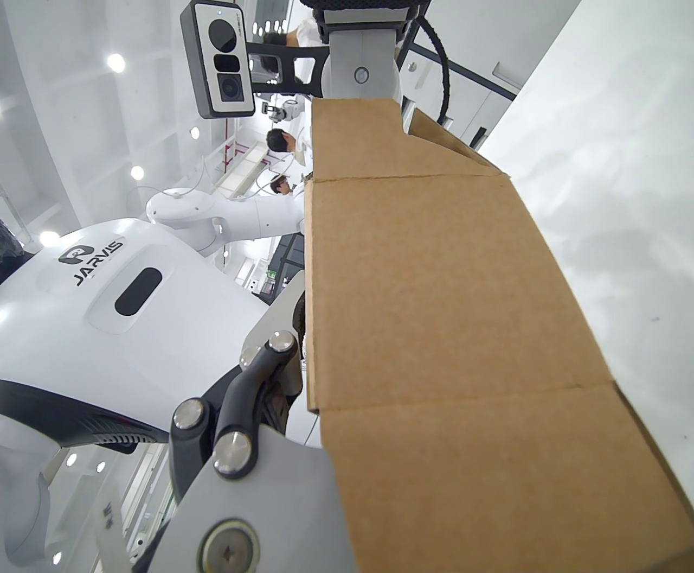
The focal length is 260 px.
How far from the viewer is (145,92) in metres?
3.910

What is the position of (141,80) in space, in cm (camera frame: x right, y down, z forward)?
(-305.3, -306.8, 377.5)

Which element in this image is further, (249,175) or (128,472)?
(249,175)

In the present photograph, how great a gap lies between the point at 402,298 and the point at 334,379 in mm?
29

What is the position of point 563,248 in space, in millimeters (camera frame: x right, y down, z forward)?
(279, -37, 309)

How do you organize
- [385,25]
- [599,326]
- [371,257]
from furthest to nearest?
[599,326] > [385,25] > [371,257]

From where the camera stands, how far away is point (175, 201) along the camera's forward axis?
481mm

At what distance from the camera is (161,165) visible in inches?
184.91

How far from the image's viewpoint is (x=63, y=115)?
2926 mm

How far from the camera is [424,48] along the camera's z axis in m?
0.666

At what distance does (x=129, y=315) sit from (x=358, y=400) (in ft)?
1.054

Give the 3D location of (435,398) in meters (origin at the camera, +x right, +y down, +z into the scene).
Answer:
(0.023, 0.029, 0.061)

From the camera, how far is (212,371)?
1.026 feet

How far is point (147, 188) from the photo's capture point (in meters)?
4.544

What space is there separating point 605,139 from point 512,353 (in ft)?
1.334

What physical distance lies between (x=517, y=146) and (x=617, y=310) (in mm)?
346

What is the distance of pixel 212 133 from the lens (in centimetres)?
581.5

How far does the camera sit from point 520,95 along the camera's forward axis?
1.565 ft

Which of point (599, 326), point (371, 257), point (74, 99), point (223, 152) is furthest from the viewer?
point (223, 152)

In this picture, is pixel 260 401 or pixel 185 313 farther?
pixel 185 313

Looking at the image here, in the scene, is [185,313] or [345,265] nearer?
[345,265]

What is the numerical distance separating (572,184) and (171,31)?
6107 mm

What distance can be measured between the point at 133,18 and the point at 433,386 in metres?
5.660
